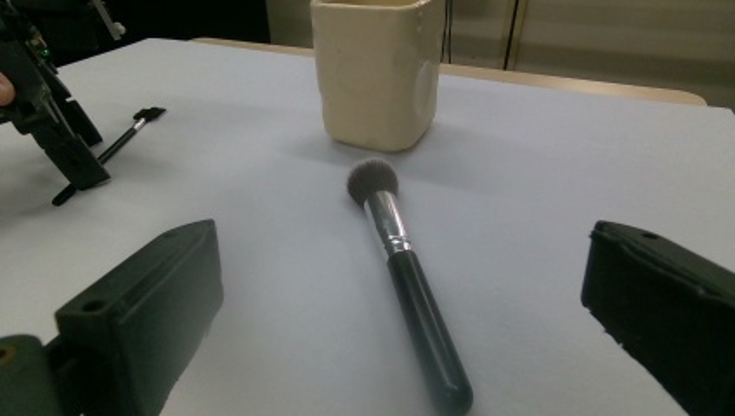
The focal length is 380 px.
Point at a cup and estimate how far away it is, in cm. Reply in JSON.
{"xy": [377, 35], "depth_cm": 24.4}
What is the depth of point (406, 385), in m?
0.16
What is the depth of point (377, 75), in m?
0.26
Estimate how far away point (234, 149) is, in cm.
32.3
